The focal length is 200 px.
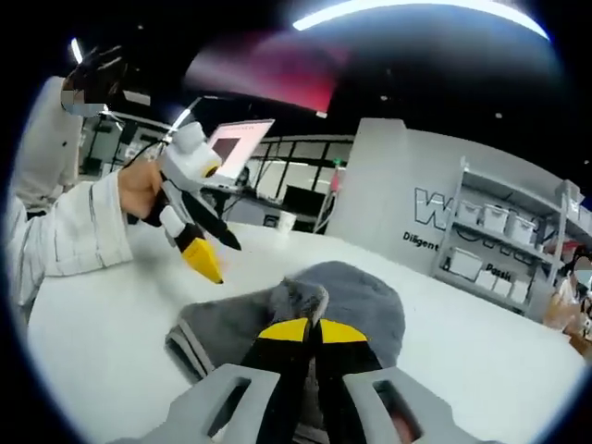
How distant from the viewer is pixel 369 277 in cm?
33.6

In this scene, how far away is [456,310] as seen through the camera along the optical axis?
41.8 centimetres

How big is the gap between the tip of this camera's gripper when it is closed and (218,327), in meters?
0.10

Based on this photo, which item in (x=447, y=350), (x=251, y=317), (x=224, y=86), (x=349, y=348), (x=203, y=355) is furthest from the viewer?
(x=224, y=86)

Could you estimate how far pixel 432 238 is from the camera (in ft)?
7.26

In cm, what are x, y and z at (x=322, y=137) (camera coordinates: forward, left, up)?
(399.0, -33.1, 207.6)

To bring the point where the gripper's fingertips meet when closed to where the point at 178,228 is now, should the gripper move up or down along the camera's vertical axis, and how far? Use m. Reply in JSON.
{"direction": "up", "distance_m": 0.058}

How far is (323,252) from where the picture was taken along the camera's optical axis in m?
0.69

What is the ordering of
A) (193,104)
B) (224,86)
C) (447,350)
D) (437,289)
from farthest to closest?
1. (193,104)
2. (437,289)
3. (224,86)
4. (447,350)

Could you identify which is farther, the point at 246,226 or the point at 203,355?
the point at 246,226

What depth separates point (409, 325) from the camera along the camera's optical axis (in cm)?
29.1

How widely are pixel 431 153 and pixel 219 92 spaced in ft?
9.16

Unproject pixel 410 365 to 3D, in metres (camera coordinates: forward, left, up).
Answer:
(0.175, -0.127, -0.167)

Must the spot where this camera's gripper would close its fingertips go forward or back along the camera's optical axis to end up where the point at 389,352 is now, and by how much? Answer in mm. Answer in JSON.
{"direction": "forward", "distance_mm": 36}

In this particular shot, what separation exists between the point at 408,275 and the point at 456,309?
0.32 meters

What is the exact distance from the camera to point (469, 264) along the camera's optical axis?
5.181 ft

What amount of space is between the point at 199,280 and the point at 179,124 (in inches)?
242.81

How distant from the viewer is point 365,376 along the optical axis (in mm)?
60

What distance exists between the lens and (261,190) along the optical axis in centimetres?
519.9

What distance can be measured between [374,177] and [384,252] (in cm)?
110.1

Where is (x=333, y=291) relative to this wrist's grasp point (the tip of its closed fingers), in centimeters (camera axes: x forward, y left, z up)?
(15.1, -2.7, -3.5)

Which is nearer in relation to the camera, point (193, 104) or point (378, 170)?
point (378, 170)

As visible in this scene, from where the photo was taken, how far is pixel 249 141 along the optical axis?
0.56 metres

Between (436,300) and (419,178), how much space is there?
2.42 meters

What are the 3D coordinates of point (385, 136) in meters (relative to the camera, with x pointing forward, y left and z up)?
(2.592, -1.195, 1.453)

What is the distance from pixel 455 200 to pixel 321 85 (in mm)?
1777

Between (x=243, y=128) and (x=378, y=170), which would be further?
(x=378, y=170)
